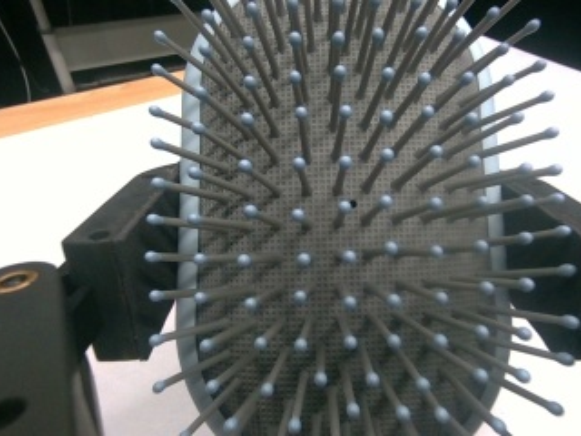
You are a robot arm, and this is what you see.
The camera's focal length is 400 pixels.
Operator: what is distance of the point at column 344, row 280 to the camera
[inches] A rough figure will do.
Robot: 4 in
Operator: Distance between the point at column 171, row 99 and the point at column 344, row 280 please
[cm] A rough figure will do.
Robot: 35 cm
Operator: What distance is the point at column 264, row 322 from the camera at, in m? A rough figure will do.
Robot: 0.09 m
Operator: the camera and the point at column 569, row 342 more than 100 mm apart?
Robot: No
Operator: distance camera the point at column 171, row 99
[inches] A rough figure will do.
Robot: 15 in
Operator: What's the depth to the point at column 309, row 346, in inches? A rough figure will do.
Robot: 3 in
